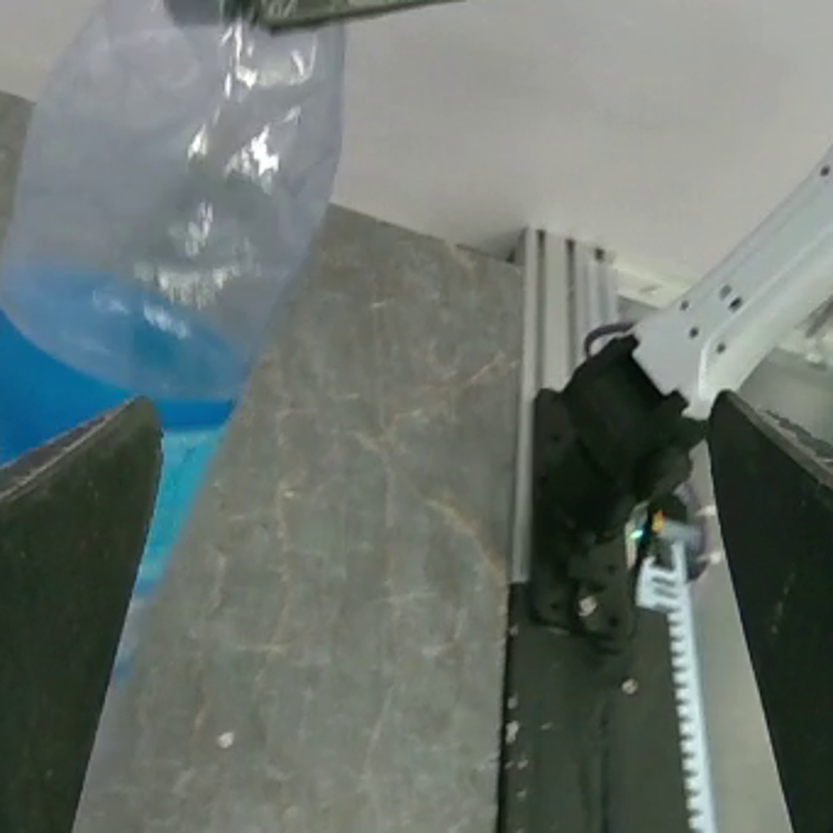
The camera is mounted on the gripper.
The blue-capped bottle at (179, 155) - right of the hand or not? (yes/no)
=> No.
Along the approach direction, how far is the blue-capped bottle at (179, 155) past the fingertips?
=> 5.0 centimetres forward.
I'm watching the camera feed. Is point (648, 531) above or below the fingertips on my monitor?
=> Below.
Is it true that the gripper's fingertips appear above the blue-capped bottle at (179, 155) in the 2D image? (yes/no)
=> No.
